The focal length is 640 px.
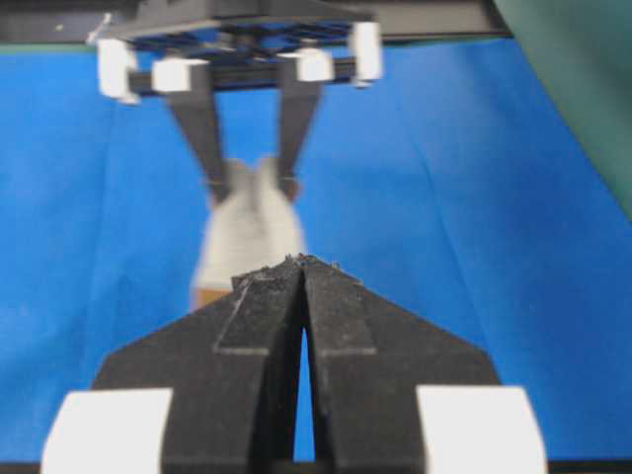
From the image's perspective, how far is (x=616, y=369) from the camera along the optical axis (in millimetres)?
443

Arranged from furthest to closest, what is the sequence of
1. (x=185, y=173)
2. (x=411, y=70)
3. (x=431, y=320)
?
(x=411, y=70), (x=185, y=173), (x=431, y=320)

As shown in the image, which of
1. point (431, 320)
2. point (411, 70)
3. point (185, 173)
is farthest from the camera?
point (411, 70)

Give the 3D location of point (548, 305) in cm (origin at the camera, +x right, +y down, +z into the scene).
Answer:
(17.8, 4.5, 48.2)

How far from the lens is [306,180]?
574 mm

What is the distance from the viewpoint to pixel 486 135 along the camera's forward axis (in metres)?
0.641

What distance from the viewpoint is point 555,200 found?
573 mm

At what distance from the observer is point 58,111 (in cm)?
63.4

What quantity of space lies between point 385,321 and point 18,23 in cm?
81.0

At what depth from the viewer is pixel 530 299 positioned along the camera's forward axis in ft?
1.593

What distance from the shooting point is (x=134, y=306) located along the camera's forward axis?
17.96 inches

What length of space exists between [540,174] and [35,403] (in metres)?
0.467

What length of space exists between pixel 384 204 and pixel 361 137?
0.102m

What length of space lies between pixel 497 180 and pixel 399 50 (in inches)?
9.87

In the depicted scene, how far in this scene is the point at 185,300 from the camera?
46.3 cm

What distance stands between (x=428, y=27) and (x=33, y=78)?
1.548 feet

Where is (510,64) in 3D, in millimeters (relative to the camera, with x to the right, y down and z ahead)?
(232, -212, 750)

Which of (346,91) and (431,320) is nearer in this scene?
(431,320)

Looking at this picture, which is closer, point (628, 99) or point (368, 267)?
point (368, 267)

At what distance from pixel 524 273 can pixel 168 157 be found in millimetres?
326

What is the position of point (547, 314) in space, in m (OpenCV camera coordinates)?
(0.175, 0.051, 0.476)

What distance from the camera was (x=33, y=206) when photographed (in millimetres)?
530

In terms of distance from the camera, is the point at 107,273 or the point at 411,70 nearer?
the point at 107,273
